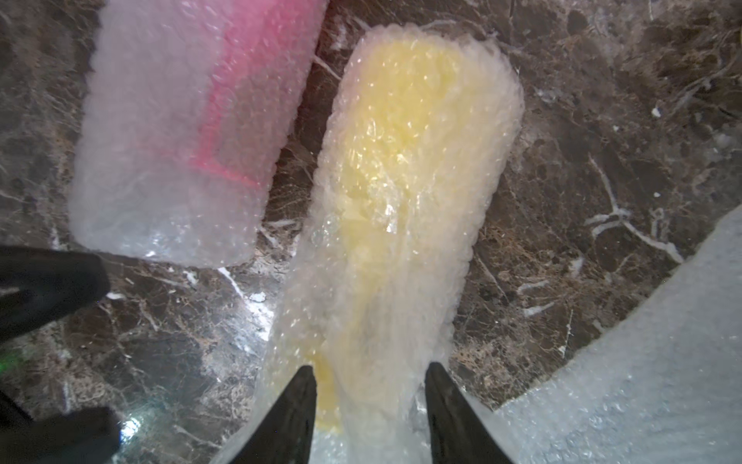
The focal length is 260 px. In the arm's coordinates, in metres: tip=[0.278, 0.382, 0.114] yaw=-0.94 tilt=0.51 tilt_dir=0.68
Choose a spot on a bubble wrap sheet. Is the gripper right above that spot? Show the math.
Bubble wrap sheet: pixel (642, 401)
Where the gripper would land: (374, 308)
Error right in the picture ≈ 0.191 m
Error up in the picture ≈ -0.058 m
Picture right, in the arm's axes = (cos(yaw), sin(yaw)) = (cos(-0.94), sin(-0.94)) = (0.590, -0.808)
Picture up, in the arm's axes = (-sin(yaw), cos(yaw)) = (0.808, 0.590)
Move = error right * picture right + error up * picture up = 0.191 * (0.590, -0.808) + (-0.058) * (0.808, 0.590) = (0.066, -0.189) m
Target = tip + move = (0.278, 0.382) + (0.066, -0.189) = (0.344, 0.193) m
Distance to move = sqrt(0.066^2 + (-0.189)^2) = 0.200 m
Lined up (within 0.02 m)? 0.200 >= 0.02, so no
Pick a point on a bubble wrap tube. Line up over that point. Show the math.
Bubble wrap tube: pixel (197, 79)
Where the gripper would land: (374, 308)
Error right in the picture ≈ -0.081 m
Error up in the picture ≈ 0.116 m
Picture right, in the arm's axes = (cos(yaw), sin(yaw)) = (cos(-0.94), sin(-0.94)) = (0.590, -0.808)
Picture up, in the arm's axes = (-sin(yaw), cos(yaw)) = (0.808, 0.590)
Move = error right * picture right + error up * picture up = -0.081 * (0.590, -0.808) + 0.116 * (0.808, 0.590) = (0.046, 0.134) m
Target = tip + move = (0.278, 0.382) + (0.046, 0.134) = (0.324, 0.516) m
Distance to move = sqrt(0.046^2 + 0.134^2) = 0.142 m
Lined up before the move (within 0.02 m)? 0.142 >= 0.02, so no
